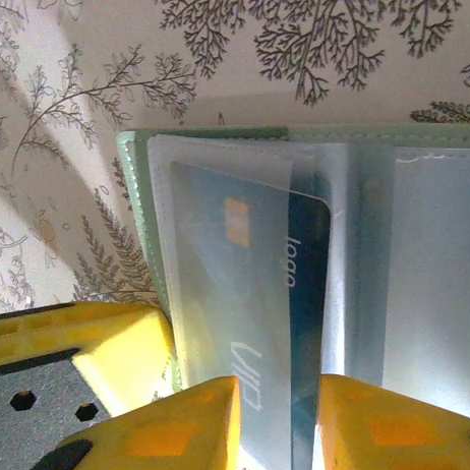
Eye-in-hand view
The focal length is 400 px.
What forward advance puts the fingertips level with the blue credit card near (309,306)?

1.0 centimetres.

